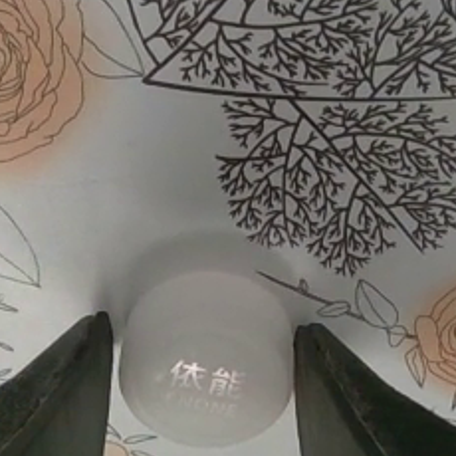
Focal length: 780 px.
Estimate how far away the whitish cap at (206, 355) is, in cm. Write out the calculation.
Physical span ≈ 3.3 cm
Opposite edges: (206, 270), (206, 447)
Span in pixels = 447 - 270 = 177 px
Distance = focal length × physical span / span in pixels = 780 × 3.3 / 177 = 14.5 cm
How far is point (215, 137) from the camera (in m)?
0.131
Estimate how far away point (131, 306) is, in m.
0.148
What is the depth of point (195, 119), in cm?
12.9
